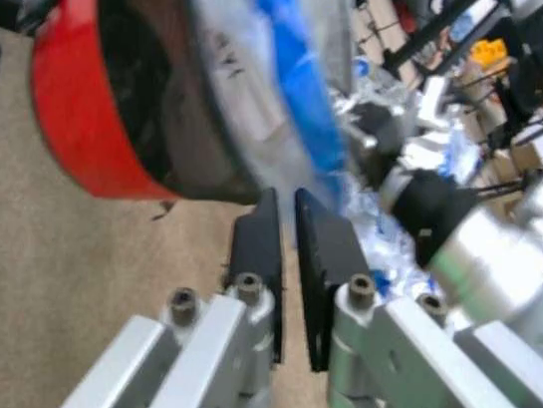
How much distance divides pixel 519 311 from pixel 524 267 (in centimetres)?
2.5

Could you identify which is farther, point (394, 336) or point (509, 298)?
point (509, 298)

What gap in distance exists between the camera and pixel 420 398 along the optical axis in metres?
0.064

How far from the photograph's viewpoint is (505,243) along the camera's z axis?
254 millimetres

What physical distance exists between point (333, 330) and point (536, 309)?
23.0cm

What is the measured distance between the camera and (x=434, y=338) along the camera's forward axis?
2.61 inches

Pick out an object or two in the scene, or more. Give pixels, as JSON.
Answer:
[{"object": "bag", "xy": [284, 58]}]

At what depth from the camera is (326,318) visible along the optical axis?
0.091m

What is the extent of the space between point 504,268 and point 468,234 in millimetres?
29

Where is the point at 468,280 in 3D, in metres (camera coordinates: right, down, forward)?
(0.155, 0.045, 0.256)

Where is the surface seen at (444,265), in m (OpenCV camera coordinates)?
(0.143, 0.038, 0.268)

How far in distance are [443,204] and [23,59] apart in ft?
1.982

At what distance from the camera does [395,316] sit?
72mm

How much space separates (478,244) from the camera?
0.841 feet

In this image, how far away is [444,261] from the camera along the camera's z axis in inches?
10.53

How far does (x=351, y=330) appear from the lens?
8.3 centimetres

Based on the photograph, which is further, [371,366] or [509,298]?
[509,298]
